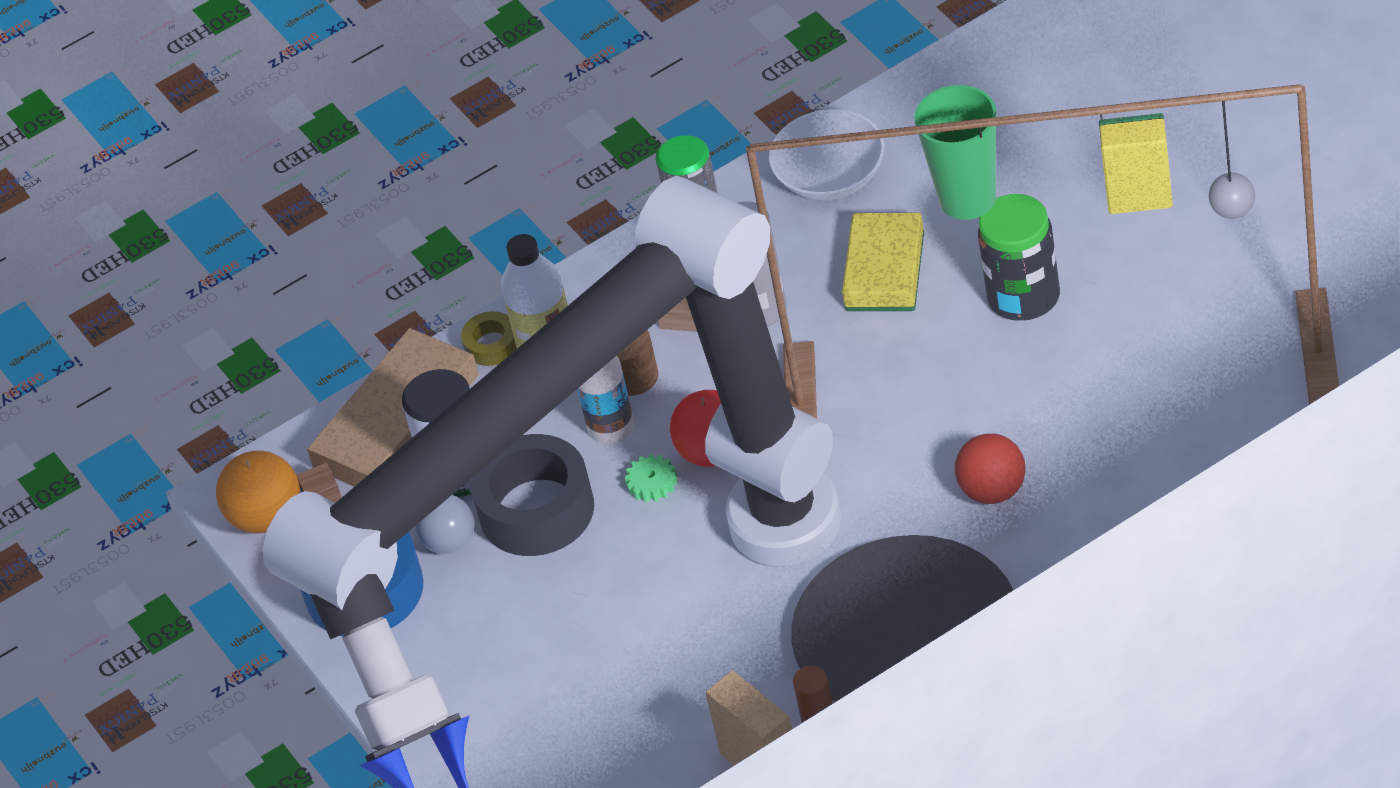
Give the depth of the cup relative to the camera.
It's roughly 4.26 meters from the lens.
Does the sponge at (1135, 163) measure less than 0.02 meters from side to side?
No
